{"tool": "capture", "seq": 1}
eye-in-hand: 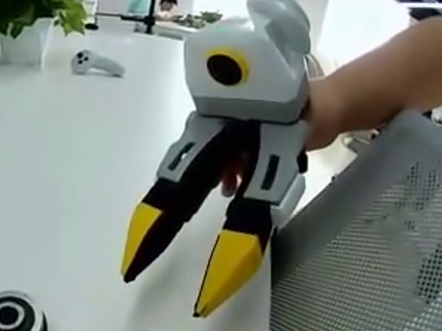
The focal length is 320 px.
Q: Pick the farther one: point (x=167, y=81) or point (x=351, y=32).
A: Point (x=351, y=32).
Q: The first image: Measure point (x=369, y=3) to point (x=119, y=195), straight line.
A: 579.9 centimeters.
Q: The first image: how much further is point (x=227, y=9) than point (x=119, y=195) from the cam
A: 448.9 centimeters.
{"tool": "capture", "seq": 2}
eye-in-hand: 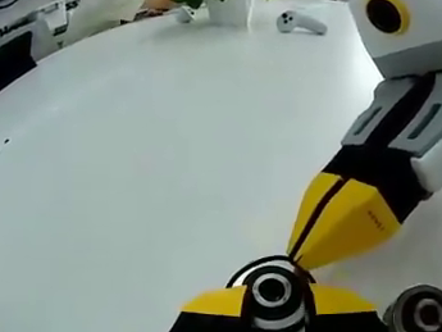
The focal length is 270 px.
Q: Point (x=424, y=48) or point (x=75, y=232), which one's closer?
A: Point (x=424, y=48).
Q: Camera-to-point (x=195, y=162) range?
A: 23.9 centimeters.
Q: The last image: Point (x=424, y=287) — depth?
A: 10.4 centimeters.
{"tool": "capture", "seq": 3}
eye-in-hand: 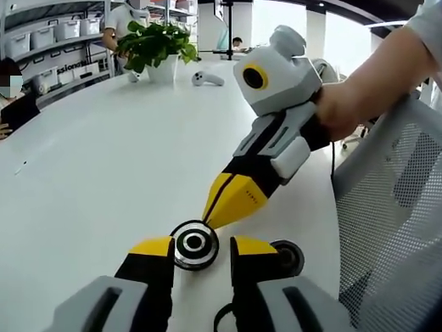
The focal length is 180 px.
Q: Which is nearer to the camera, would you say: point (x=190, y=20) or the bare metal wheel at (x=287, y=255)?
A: The bare metal wheel at (x=287, y=255).
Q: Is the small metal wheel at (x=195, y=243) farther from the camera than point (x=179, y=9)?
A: No.
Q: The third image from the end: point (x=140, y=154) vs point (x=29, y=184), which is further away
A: Point (x=140, y=154).
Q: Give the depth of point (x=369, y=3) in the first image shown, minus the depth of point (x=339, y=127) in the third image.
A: 433.7 centimeters.
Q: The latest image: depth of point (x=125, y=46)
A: 52.3 centimeters.
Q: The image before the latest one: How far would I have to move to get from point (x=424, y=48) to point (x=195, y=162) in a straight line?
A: 19.5 centimeters.
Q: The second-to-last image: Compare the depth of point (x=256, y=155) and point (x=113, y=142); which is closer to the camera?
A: Point (x=256, y=155).
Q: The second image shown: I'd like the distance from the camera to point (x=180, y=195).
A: 21.0 centimeters.
